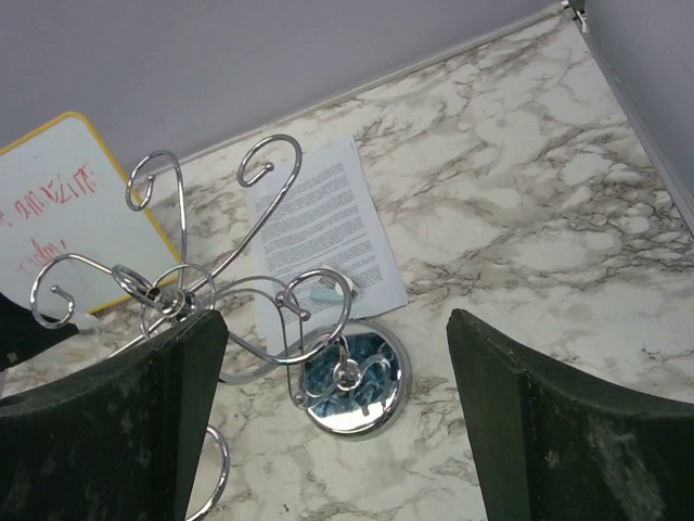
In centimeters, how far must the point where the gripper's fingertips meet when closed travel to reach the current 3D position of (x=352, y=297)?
43.2

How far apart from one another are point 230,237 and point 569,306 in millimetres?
515

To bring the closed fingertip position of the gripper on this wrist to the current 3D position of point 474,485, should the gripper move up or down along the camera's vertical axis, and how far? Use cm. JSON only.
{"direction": "down", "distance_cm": 21.6}

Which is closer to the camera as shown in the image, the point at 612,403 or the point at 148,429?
the point at 612,403

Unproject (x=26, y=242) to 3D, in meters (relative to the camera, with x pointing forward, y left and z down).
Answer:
(0.681, 0.526, -0.034)

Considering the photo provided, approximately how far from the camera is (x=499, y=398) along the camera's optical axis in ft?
0.317

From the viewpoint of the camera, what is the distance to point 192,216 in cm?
76.7

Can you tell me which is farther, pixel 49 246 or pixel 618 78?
pixel 49 246

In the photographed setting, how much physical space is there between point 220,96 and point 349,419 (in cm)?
56.6

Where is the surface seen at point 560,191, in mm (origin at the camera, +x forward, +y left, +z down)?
(535, -266, -91)

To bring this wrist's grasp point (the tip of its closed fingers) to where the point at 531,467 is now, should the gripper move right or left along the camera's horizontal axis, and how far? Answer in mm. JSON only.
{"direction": "right", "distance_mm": 40}

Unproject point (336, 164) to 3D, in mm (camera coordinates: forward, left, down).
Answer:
(685, 22, -160)

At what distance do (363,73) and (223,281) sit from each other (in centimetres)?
42.3

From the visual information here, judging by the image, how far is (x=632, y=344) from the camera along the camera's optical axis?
443 mm

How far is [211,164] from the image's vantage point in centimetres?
80.3

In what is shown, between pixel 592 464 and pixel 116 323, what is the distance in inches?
31.95

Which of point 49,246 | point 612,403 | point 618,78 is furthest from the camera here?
point 49,246

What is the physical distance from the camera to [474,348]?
0.115 metres

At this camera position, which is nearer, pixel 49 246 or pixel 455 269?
pixel 455 269

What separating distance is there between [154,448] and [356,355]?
0.439m

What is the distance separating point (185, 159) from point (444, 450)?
2.287 ft

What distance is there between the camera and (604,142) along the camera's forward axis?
0.538 meters

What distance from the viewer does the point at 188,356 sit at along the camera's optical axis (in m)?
0.116

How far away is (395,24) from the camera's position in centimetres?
65.2

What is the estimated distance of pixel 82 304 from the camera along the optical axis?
728 millimetres

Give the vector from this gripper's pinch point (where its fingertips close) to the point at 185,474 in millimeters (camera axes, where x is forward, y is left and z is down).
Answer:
(-35, 39, 38)

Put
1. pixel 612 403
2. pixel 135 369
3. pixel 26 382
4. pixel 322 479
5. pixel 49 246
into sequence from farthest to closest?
pixel 26 382 → pixel 49 246 → pixel 322 479 → pixel 135 369 → pixel 612 403
